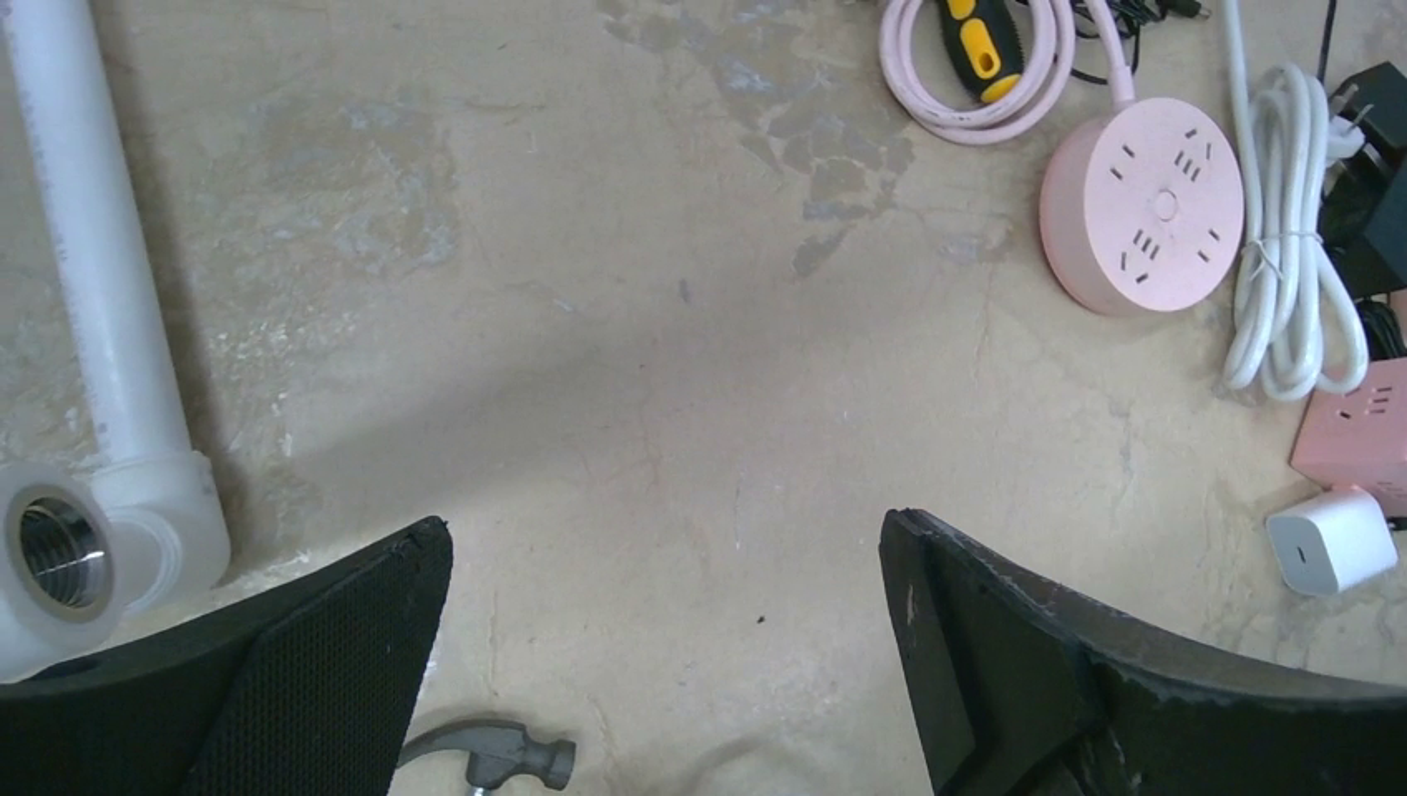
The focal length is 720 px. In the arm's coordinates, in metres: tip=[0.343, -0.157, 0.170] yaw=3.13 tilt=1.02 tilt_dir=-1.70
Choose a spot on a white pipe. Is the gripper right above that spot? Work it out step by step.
White pipe: pixel (153, 485)
Where the gripper would land: (621, 521)
Gap right in the picture: about -0.158 m
Gap up in the picture: about 0.011 m
Picture right, in the arm's axes = (cos(yaw), sin(yaw)) = (cos(3.13), sin(3.13)) = (-1.000, 0.012)
Picture up, in the arm's axes = (-sin(yaw), cos(yaw)) = (-0.012, -1.000)
Move = gap right * picture right + gap up * picture up = -0.158 * (-1.000, 0.012) + 0.011 * (-0.012, -1.000) = (0.158, -0.013) m
Goal = tip + move = (0.343, -0.157) + (0.158, -0.013) = (0.501, -0.170) m
Distance to move = sqrt(0.158^2 + (-0.013)^2) = 0.159 m
Lined up (within 0.02 m)? 0.159 >= 0.02, so no
